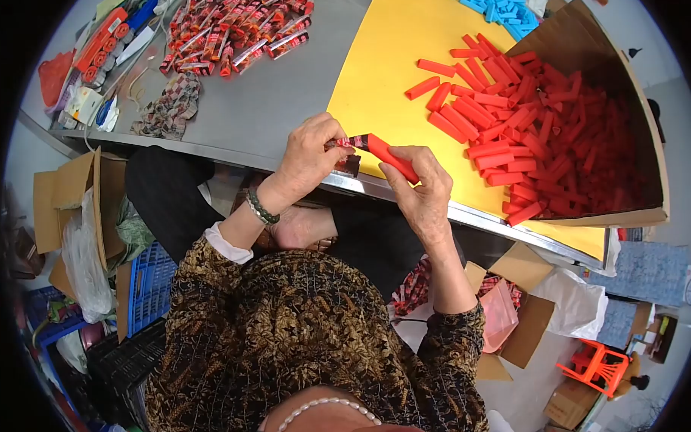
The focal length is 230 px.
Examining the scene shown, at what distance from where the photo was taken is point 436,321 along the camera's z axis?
1.106 ft

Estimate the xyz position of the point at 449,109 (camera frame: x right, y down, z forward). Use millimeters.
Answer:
(187, -197, 365)

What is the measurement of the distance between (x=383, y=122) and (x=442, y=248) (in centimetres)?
23.7

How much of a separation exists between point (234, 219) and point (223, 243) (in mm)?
34

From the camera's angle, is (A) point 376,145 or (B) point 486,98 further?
(B) point 486,98

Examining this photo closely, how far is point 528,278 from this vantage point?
2.239 ft

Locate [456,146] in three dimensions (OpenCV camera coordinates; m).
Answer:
(0.210, -0.135, 0.396)

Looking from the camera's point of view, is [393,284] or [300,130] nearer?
[300,130]

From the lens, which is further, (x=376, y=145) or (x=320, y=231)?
(x=320, y=231)

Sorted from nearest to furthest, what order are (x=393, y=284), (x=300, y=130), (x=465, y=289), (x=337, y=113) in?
(x=300, y=130)
(x=465, y=289)
(x=337, y=113)
(x=393, y=284)

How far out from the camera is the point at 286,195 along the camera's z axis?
10.62 inches

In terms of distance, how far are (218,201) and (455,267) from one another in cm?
93.9

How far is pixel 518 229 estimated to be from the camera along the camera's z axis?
400 millimetres

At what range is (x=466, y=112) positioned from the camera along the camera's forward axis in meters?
0.374

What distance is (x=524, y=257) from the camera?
662mm

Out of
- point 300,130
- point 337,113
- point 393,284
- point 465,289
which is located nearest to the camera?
point 300,130

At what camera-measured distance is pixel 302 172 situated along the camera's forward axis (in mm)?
262

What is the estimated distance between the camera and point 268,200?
0.274 m

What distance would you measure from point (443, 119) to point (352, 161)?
0.190 metres

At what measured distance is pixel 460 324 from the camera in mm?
298

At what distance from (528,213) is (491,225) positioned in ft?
0.358

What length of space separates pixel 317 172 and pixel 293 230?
0.764ft

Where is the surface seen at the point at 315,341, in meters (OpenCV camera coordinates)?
(-0.037, 0.148, 0.246)
